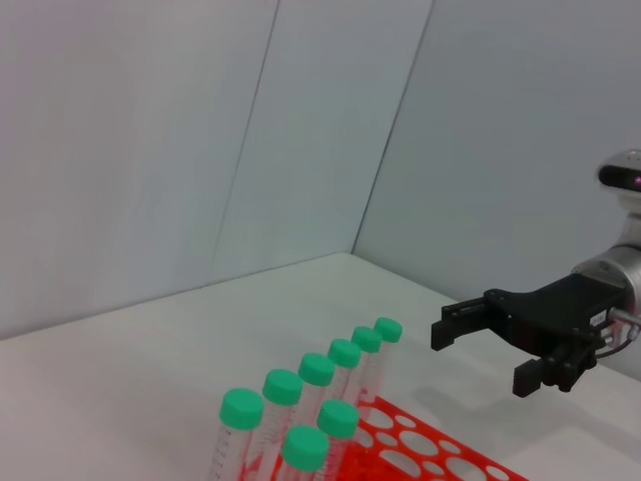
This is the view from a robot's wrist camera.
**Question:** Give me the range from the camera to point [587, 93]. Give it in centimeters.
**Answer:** 89.2 cm

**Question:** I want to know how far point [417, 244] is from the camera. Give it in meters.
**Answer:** 1.036 m

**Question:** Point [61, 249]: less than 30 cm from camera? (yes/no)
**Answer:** No

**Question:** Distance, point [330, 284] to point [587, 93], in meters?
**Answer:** 0.463 m

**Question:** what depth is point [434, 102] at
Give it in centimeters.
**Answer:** 99.4 cm

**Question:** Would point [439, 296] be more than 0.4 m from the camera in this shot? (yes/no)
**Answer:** Yes

